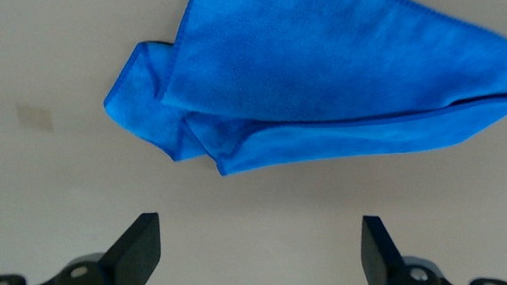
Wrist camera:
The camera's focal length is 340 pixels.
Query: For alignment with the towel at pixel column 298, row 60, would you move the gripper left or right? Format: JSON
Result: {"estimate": "right"}
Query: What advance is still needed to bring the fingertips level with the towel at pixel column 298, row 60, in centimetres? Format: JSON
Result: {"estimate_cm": 11.2}
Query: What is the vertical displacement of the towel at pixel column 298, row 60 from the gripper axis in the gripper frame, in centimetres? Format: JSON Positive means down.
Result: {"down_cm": -7.5}
